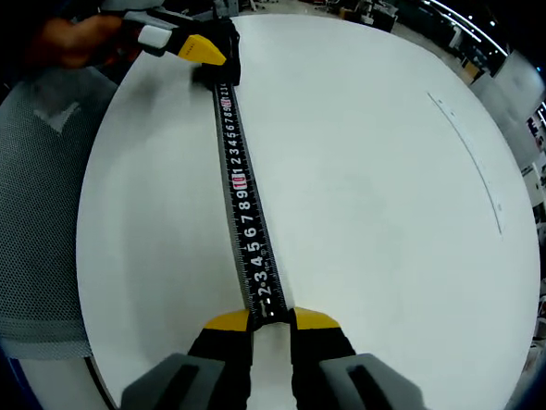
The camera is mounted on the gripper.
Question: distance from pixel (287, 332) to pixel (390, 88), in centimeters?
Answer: Roughly 35.2 centimeters.

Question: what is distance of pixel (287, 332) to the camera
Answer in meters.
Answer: Depth: 0.116 meters.

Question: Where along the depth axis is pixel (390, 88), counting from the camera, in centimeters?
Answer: I'd estimate 23.2 centimeters.

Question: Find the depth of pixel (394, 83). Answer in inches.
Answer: Around 9.5 inches.

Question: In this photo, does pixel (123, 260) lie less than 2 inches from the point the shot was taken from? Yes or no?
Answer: No

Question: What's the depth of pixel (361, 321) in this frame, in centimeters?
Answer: It's 12.0 centimeters away.

